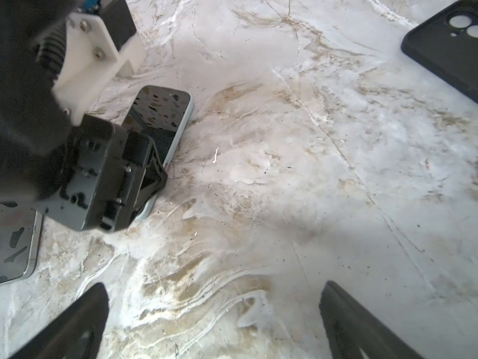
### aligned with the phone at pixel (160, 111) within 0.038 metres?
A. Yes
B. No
B

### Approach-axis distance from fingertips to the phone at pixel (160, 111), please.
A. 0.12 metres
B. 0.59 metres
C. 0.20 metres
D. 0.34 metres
C

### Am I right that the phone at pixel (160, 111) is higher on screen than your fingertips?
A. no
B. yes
B

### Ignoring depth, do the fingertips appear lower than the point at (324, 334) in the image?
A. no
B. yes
A

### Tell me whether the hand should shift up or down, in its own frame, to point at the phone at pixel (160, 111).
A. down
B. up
B

